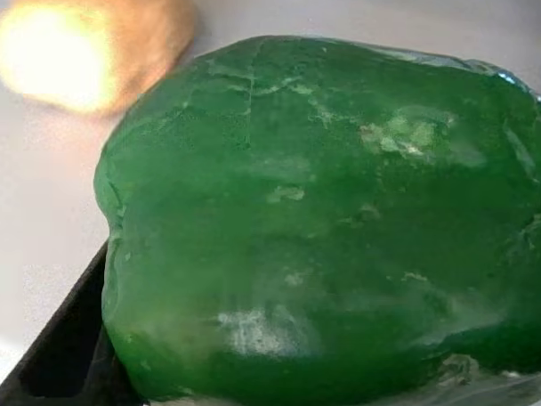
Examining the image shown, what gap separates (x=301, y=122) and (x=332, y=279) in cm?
2.2

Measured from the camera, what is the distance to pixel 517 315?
0.245 feet

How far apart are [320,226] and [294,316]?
1.2cm

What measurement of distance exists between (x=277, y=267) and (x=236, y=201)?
0.036ft

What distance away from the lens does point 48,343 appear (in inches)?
3.30

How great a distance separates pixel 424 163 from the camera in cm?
7.6

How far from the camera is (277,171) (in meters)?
0.077

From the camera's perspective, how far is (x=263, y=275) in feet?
0.237

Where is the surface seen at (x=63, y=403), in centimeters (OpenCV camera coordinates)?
(-2.8, 2.7, 7.7)

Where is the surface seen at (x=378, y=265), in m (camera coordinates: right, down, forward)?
(0.014, 0.008, 0.072)

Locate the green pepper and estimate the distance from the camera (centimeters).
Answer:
[352,233], 7.4 centimeters

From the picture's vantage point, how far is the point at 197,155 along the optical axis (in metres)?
0.081

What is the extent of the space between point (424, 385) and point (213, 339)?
28 mm

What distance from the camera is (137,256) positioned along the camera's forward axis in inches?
3.18

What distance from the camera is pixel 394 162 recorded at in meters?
0.076
